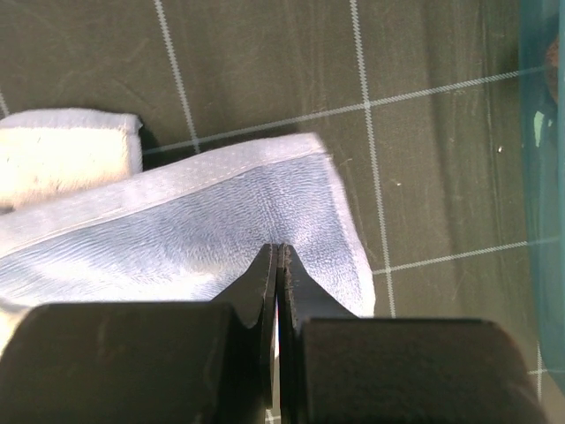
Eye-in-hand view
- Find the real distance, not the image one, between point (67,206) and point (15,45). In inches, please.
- 4.4 in
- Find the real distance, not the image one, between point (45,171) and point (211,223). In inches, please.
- 3.8 in
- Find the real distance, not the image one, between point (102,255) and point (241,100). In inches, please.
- 4.4 in
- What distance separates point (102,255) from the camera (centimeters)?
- 15.1 cm
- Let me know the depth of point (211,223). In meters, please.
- 0.157 m
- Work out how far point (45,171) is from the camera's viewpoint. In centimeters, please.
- 17.6 cm
